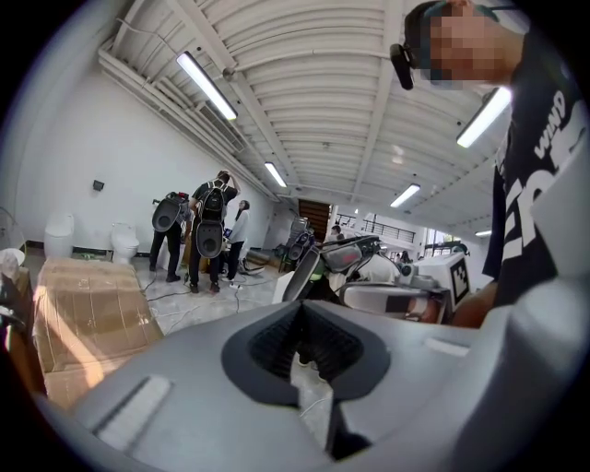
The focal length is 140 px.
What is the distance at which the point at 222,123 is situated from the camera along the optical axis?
6.010ft

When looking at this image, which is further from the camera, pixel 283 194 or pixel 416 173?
pixel 283 194

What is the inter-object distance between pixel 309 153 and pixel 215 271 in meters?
2.719

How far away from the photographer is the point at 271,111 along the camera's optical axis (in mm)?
1669

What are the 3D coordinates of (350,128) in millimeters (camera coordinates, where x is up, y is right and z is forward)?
(1617, 774, 1667)

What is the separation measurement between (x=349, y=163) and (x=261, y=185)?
2.538m

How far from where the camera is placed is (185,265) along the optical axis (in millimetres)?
2238

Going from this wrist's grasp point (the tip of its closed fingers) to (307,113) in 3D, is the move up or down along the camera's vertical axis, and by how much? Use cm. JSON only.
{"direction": "up", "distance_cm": 186.1}

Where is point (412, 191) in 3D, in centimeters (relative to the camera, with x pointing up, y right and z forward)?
(89.7, 218.6, 214.9)

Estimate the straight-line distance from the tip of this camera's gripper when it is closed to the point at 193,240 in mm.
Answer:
1992

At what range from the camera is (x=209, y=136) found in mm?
1985

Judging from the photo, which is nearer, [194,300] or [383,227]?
[194,300]

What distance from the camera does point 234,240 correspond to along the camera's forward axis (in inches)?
90.69

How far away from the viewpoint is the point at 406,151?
165.4 cm

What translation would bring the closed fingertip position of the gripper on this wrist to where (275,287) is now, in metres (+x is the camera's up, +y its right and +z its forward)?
(-0.971, -0.487, 2.670)

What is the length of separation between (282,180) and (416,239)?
182.52 inches

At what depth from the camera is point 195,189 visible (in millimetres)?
2525

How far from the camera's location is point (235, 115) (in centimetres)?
148.2

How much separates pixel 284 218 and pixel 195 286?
3.587 metres

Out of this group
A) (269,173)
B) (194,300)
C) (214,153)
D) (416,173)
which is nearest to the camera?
(194,300)

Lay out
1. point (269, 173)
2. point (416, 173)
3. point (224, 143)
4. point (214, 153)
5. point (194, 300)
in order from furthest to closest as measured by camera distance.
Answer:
1. point (269, 173)
2. point (214, 153)
3. point (224, 143)
4. point (416, 173)
5. point (194, 300)

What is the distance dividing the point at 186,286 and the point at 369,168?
3.750 m

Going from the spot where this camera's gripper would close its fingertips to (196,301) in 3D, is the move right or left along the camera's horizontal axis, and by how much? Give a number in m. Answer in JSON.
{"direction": "left", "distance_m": 1.243}

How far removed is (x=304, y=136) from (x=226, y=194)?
5.493ft

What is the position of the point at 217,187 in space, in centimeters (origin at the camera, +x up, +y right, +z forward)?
(62.0, -99.5, 151.2)

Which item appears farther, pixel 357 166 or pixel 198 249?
pixel 357 166

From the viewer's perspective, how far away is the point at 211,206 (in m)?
1.501
